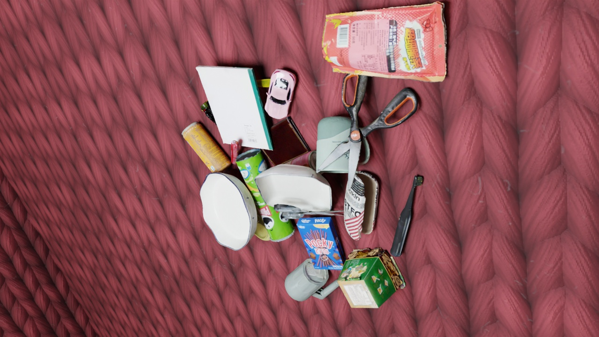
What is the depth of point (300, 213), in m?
1.011
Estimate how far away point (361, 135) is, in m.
0.780
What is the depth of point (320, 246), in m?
1.043
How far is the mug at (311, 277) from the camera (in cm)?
114.7
